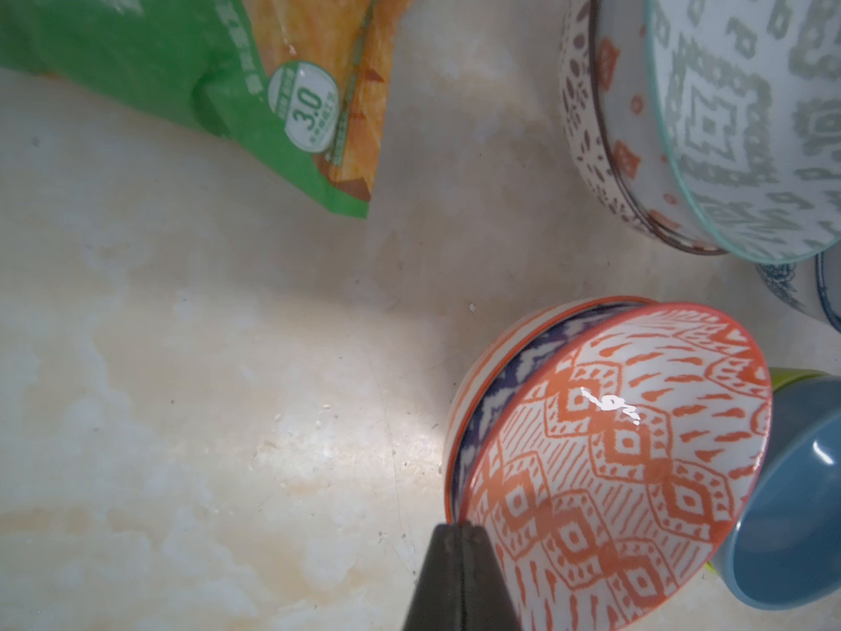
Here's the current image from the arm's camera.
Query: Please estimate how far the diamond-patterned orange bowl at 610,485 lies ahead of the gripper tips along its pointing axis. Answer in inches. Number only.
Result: 1.7
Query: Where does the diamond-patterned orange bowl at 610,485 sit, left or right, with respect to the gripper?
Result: right
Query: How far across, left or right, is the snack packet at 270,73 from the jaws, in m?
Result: 0.045 to the left
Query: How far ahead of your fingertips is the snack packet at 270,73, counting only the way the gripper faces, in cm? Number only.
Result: 4.5
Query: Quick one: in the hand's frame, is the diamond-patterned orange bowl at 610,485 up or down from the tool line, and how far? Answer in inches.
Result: 1.4 down
